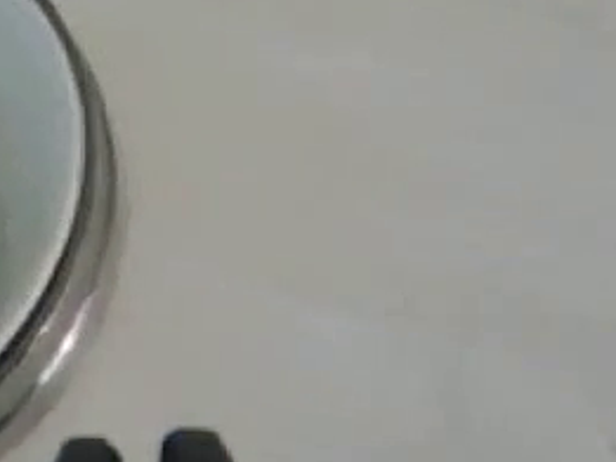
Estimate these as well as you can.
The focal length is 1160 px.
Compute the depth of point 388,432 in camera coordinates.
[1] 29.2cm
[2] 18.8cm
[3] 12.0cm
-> [1] 29.2cm
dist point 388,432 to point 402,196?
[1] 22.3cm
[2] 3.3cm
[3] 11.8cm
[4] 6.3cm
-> [4] 6.3cm
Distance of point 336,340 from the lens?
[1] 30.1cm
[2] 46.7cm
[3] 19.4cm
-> [1] 30.1cm
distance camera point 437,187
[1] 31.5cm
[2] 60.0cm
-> [1] 31.5cm
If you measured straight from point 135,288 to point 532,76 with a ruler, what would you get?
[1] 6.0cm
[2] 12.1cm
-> [2] 12.1cm
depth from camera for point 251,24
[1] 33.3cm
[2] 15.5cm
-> [1] 33.3cm
